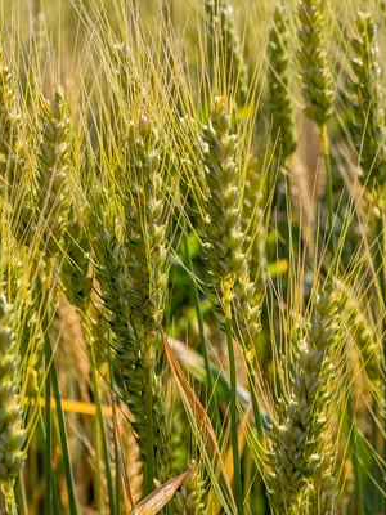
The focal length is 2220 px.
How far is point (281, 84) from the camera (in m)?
1.150
